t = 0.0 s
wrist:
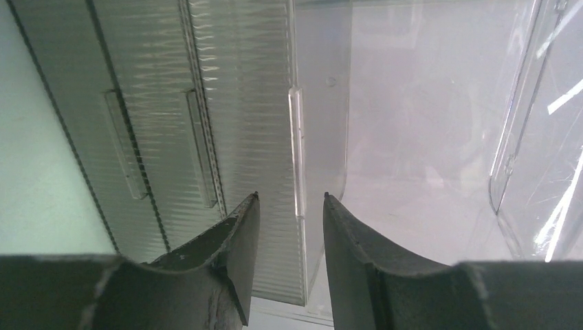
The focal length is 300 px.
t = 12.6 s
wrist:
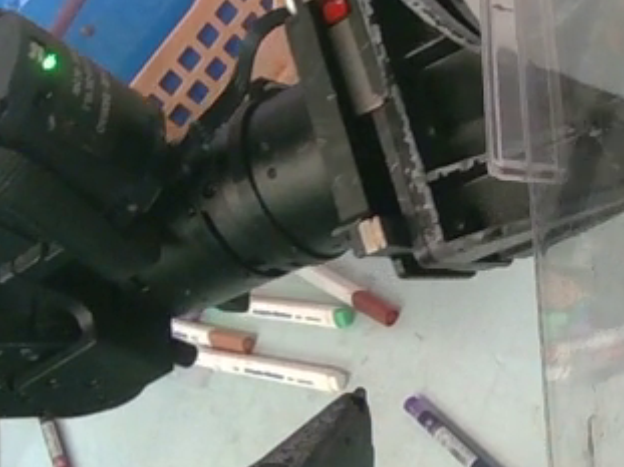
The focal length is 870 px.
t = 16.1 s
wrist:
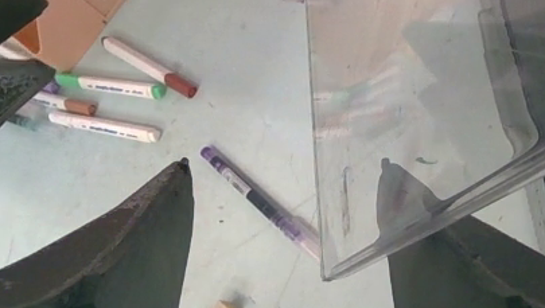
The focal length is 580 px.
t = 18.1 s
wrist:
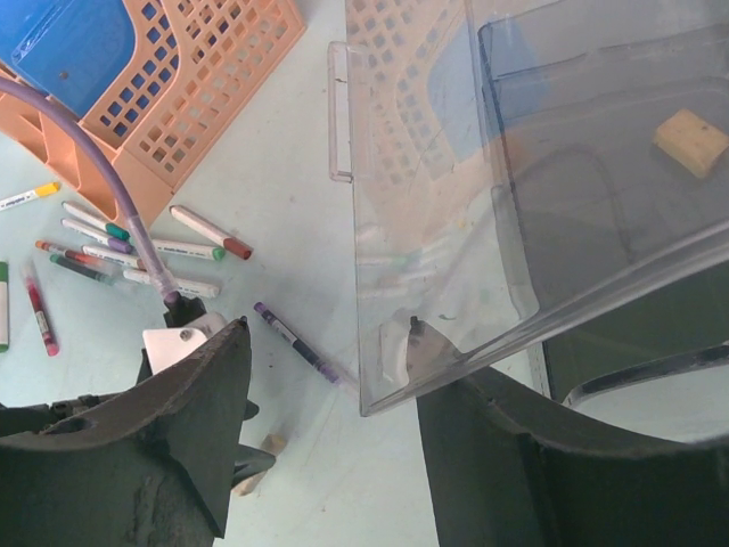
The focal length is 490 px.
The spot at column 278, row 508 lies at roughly 399 mm from the camera.
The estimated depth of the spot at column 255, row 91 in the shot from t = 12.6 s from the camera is 308 mm.
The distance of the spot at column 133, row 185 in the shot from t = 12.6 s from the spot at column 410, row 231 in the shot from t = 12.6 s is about 99 mm.
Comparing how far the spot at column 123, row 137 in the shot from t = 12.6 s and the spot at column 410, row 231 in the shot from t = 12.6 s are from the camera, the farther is the spot at column 123, row 137 in the shot from t = 12.6 s.
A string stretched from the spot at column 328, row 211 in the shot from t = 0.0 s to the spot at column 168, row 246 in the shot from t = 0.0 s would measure 145 mm.
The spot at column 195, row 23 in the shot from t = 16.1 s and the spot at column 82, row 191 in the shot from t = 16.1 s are 181 mm apart.
